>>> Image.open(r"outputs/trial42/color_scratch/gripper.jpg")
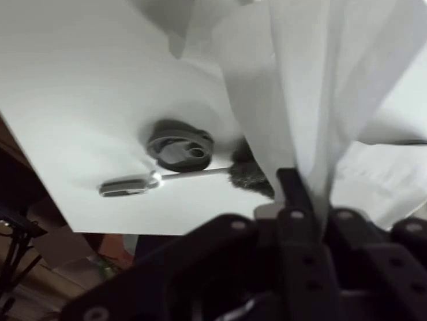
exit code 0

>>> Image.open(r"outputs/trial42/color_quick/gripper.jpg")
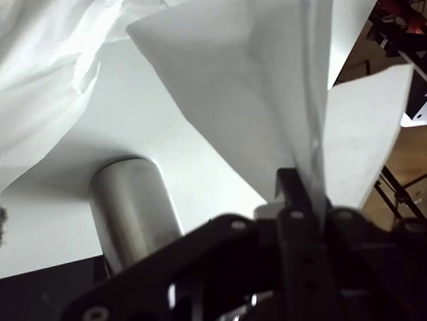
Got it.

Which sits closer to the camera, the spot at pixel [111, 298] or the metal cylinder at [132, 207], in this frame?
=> The spot at pixel [111, 298].
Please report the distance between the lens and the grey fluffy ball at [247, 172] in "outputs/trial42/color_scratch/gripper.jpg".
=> 20.5 inches.
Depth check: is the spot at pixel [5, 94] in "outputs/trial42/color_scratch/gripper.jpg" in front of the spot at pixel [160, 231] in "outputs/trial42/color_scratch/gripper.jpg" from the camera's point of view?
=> Yes.
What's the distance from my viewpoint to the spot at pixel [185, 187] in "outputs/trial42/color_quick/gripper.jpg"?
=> 23.4 inches.
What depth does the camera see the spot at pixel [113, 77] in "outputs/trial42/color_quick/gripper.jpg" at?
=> 15.9 inches.
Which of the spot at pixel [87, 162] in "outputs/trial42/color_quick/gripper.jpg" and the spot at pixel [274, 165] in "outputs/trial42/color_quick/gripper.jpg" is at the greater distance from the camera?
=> The spot at pixel [87, 162] in "outputs/trial42/color_quick/gripper.jpg".
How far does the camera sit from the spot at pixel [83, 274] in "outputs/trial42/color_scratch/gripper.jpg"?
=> 80.6 inches.
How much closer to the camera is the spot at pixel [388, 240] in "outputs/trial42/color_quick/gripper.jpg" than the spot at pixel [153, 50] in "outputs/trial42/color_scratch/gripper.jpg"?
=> 13.6 inches.
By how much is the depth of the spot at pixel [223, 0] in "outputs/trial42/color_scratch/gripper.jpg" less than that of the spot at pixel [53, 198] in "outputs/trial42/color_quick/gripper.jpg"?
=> 6.1 inches.
